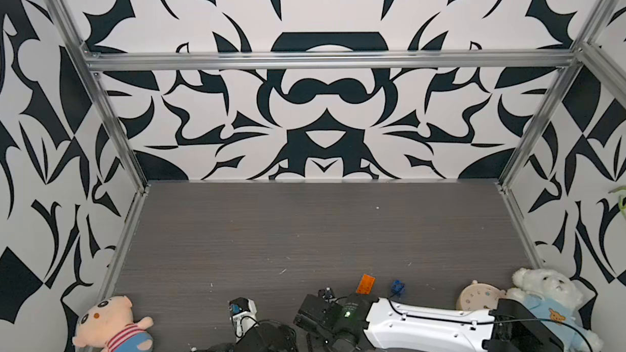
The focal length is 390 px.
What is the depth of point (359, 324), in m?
0.58
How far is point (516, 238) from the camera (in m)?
1.13
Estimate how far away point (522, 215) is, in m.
1.21
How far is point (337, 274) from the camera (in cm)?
101.7
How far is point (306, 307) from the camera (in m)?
0.66
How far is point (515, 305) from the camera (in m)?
0.49
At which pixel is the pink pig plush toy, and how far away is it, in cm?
(126, 341), 82.3 cm
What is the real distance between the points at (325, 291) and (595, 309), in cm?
65.3
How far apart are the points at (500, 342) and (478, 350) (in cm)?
5.2
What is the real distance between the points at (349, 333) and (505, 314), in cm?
22.2
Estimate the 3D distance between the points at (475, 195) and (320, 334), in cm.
82.7
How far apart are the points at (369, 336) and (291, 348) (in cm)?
21.2
